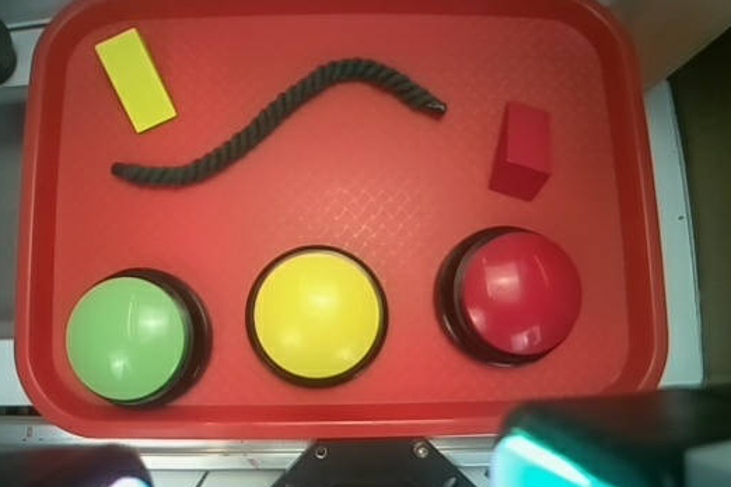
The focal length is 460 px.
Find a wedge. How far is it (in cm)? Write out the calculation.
Position in the image: (135, 79)
Endpoints: (113, 35), (158, 125)
Size in pixels = √((158 - 113)² + (125 - 35)²) = 101 px
Physical size ≈ 6.4 cm
Depth = focal length · physical size / size in pixels = 460 · 6.4 / 101 = 29.1 cm
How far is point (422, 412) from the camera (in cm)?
28.3
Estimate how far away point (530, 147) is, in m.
0.286
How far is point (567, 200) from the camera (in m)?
0.301
